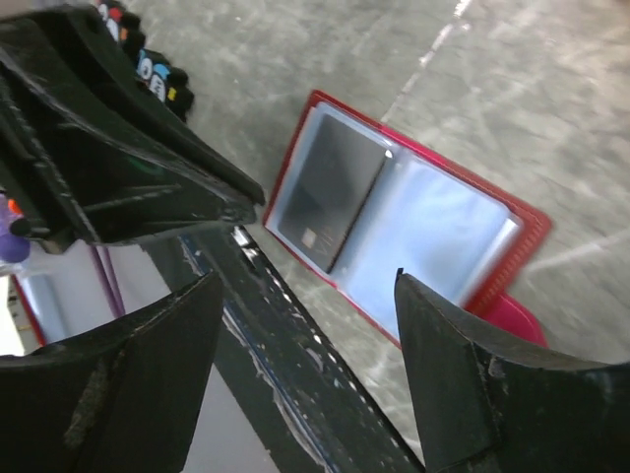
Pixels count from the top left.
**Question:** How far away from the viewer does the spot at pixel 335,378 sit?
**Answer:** 263 millimeters

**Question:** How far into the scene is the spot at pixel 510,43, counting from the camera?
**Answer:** 177 millimeters

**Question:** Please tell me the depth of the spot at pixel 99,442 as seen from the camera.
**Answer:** 69 millimeters

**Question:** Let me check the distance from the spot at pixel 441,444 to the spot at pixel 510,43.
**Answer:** 174 millimeters

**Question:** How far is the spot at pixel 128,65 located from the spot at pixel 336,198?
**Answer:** 129 millimeters

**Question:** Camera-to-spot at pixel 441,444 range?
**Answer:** 90 millimeters

